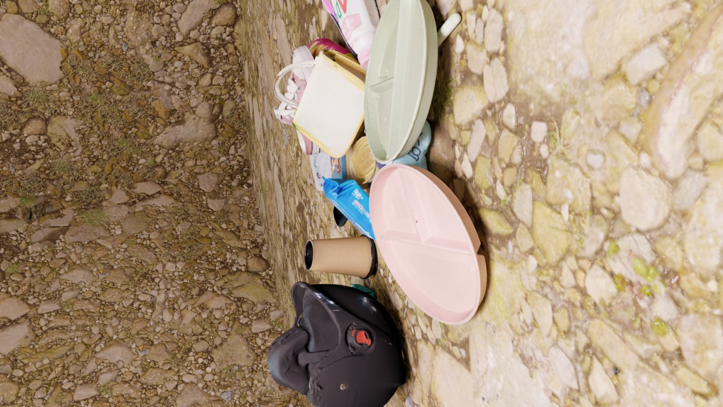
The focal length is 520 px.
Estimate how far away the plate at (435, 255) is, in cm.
69.1
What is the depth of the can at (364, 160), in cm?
89.1
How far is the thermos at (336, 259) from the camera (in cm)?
104.9
